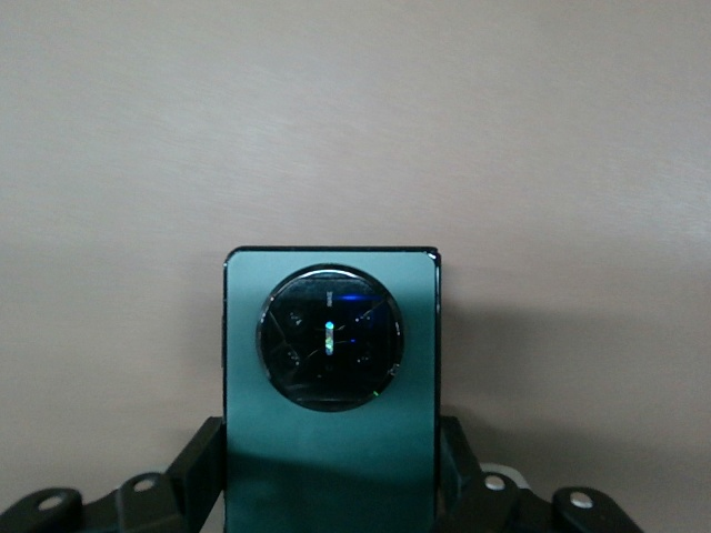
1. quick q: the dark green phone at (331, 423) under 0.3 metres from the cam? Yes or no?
yes
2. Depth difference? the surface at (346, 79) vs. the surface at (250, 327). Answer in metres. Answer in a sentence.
Measured from the camera, the surface at (346, 79) sits behind the surface at (250, 327) by 0.032 metres.
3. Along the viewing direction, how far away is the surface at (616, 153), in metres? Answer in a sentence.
The surface at (616, 153) lies at roughly 0.167 metres from the camera.
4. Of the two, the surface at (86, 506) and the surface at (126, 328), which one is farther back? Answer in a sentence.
Of the surface at (86, 506) and the surface at (126, 328), the one farther from the camera is the surface at (126, 328).
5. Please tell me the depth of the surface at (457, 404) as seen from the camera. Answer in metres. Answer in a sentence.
Measured from the camera, the surface at (457, 404) is 0.174 metres away.
